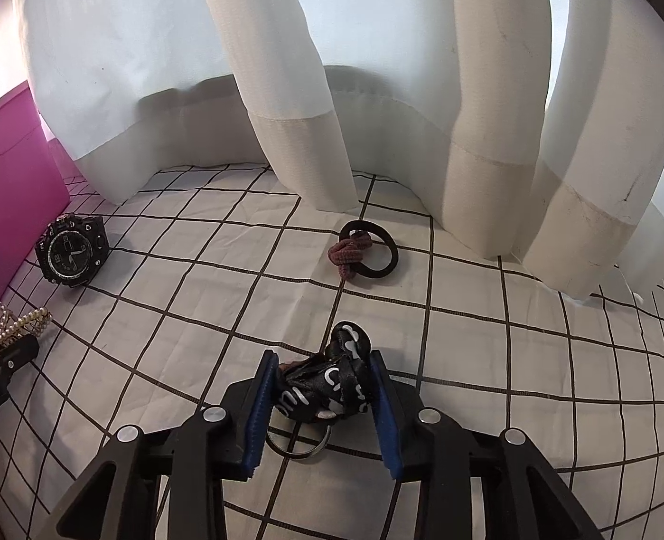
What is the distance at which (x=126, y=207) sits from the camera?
22.9 centimetres

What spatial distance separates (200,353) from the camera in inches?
5.19

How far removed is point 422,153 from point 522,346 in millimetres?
132

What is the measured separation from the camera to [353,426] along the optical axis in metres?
0.110

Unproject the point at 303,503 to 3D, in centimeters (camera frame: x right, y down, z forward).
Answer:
(-1.0, 9.2, 8.8)

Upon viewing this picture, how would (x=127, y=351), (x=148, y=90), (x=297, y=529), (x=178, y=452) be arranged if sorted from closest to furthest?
(x=178, y=452) → (x=297, y=529) → (x=127, y=351) → (x=148, y=90)

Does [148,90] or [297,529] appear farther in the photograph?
[148,90]

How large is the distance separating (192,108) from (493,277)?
11.10 inches

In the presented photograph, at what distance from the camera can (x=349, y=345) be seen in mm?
105

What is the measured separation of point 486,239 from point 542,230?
37 mm

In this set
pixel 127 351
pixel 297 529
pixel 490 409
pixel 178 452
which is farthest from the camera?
pixel 127 351

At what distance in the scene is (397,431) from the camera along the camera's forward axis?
0.069 meters

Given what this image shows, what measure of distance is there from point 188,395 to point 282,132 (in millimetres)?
149

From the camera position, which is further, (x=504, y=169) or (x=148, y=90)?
(x=148, y=90)

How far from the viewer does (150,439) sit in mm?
62

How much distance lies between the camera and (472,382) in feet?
0.390

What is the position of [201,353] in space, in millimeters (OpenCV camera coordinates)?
(-65, 41, 132)

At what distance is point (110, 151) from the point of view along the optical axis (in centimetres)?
20.4

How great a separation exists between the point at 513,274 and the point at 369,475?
0.143 meters

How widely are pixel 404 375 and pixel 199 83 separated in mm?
274

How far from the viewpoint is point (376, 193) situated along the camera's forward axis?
0.698ft

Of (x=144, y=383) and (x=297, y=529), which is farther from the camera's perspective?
(x=144, y=383)

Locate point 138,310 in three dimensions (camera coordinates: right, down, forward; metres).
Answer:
(-0.119, 0.023, 0.150)
